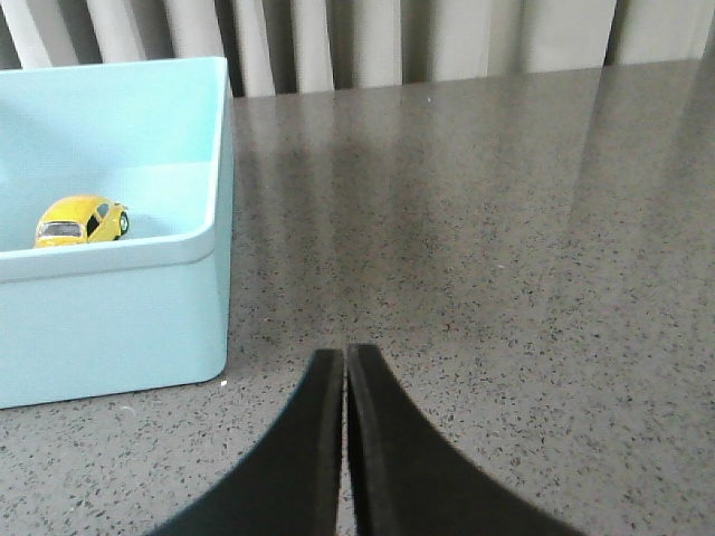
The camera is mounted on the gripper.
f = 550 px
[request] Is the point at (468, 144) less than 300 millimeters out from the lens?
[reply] nope
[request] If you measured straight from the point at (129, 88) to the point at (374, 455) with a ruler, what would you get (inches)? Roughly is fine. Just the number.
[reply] 20
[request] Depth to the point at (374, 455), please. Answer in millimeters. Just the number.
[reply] 75
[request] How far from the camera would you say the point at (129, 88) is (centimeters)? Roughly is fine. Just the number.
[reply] 51
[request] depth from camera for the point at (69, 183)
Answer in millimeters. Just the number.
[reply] 521
